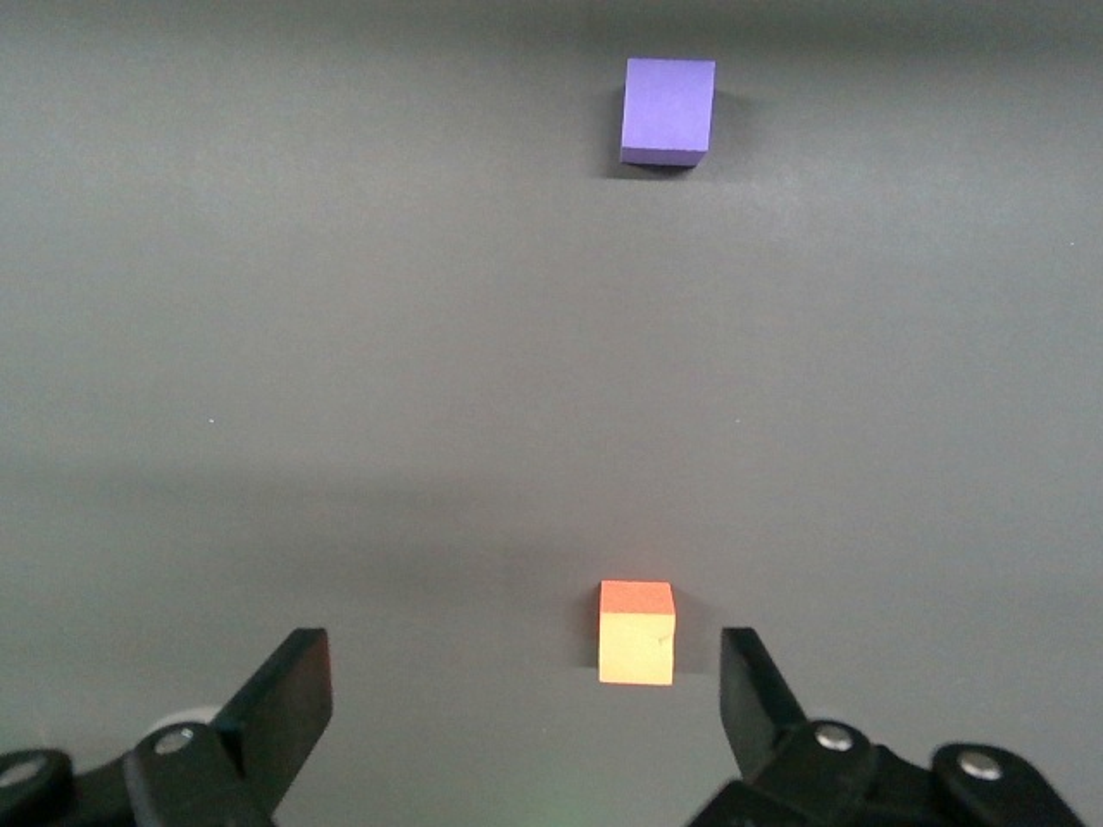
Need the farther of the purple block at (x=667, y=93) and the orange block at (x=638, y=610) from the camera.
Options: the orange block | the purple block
the orange block
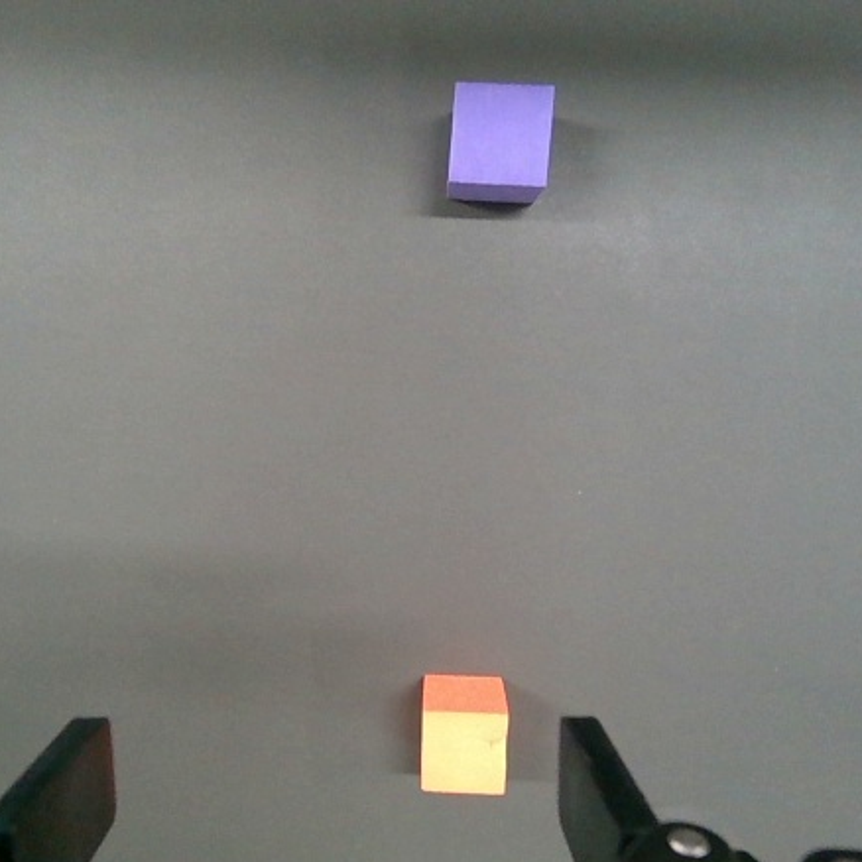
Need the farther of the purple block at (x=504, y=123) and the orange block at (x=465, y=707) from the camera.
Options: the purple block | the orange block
the orange block
